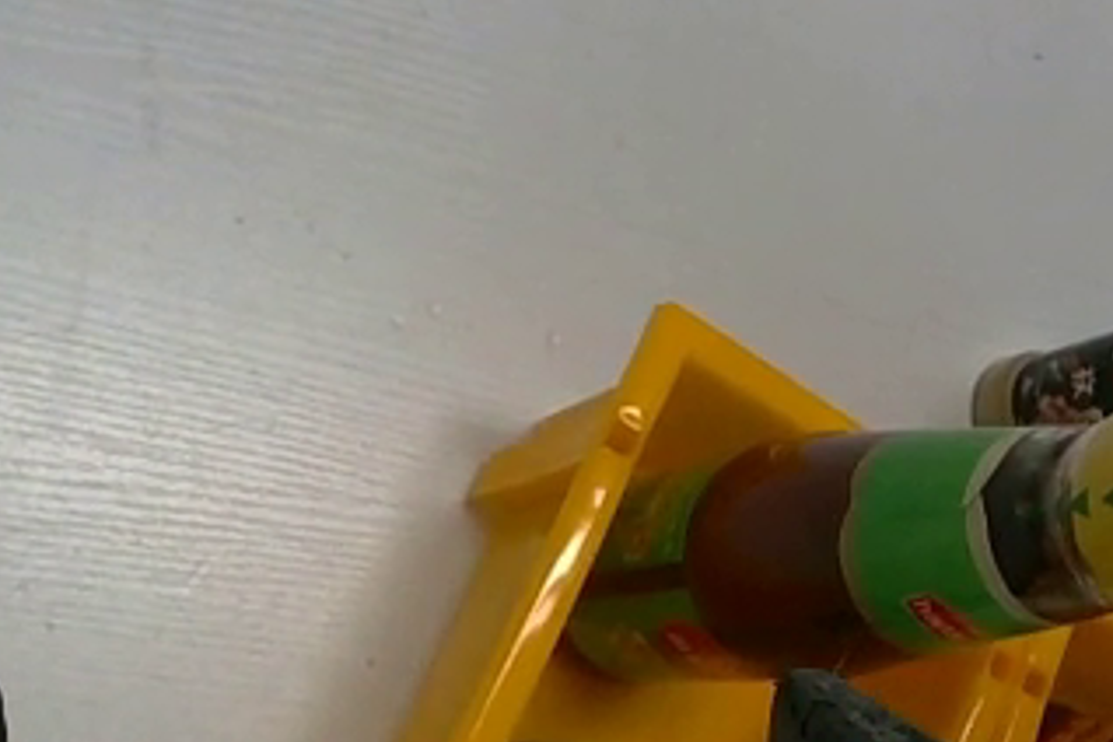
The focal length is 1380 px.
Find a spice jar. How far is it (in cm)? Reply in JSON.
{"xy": [848, 554], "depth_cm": 24.9}
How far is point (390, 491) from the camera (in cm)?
36.0
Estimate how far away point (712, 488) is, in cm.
29.0
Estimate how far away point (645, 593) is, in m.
0.307
